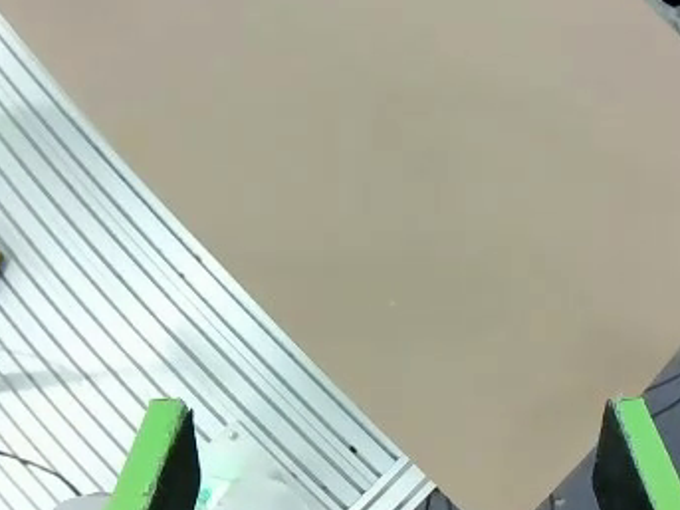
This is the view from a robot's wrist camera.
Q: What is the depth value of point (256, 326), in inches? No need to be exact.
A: 35 inches
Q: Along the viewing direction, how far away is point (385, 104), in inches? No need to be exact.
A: 31 inches
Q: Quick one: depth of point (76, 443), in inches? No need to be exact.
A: 34 inches
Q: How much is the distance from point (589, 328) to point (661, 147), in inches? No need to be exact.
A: 9 inches
